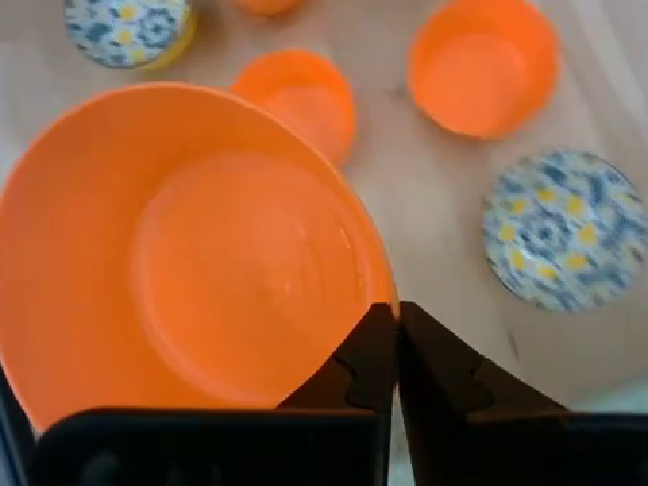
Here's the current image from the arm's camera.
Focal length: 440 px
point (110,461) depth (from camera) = 37 millimeters
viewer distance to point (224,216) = 149 millimeters
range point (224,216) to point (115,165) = 35 millimeters
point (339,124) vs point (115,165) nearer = point (115,165)
